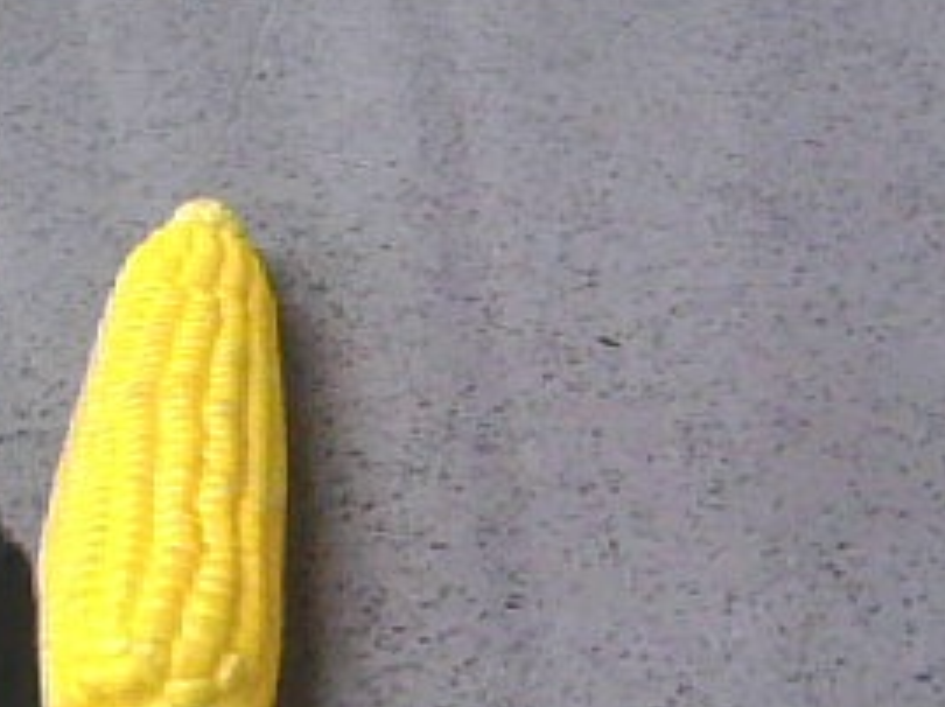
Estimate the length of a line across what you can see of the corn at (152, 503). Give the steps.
Actual span ≈ 4.7 cm
Opposite edges: (52, 501), (283, 507)
Apparent span = √((283 − 52)² + (507 − 501)²) = 231 px
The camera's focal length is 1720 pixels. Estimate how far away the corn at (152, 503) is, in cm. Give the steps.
Depth = focal length × actual span ÷ apparent span = 1720 × 4.7 ÷ 231 = 35.0 cm
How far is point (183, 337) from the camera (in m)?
0.395
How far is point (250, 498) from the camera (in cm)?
35.9
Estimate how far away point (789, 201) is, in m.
0.491
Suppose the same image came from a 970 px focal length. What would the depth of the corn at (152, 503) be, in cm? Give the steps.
Depth = focal length × actual span ÷ apparent span = 970 × 4.7 ÷ 231 = 19.7 cm
